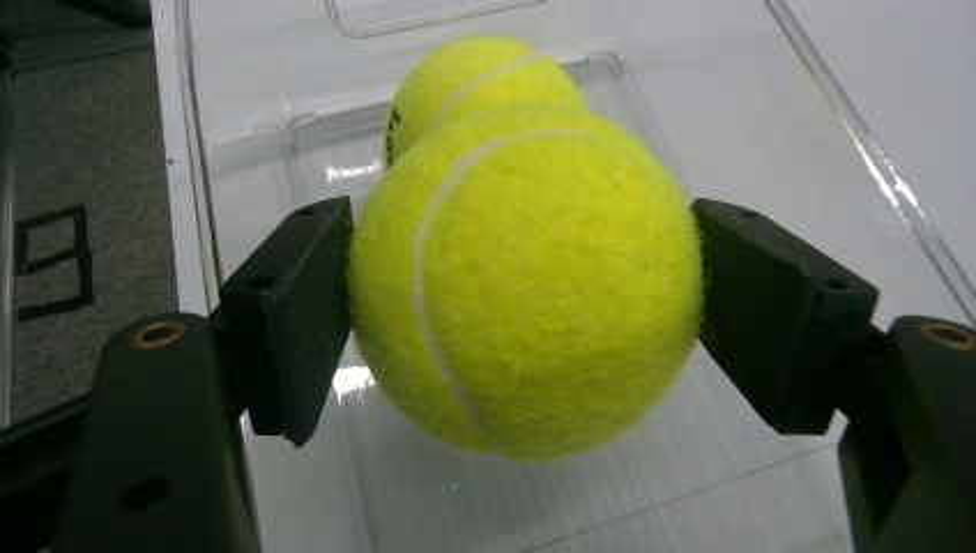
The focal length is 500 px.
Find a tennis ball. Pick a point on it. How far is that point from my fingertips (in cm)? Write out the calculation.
Where the fingertips would meet: pixel (509, 255), depth ≈ 10.8 cm
Tennis ball: pixel (525, 261), depth ≈ 8.0 cm
Forward = object depth - fingertip depth = 8.0 - 10.8 = -2.8 cm
Right of the fingertips ≈ 0.1 cm
Down from the fingertips ≈ 0.2 cm
Distance = sqrt(forward^2 + right^2 + down^2) = sqrt((-2.8)^2 + 0.1^2 + 0.2^2) = 2.8 cm
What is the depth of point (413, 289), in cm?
8.5
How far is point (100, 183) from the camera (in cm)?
93.1
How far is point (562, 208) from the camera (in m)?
0.081
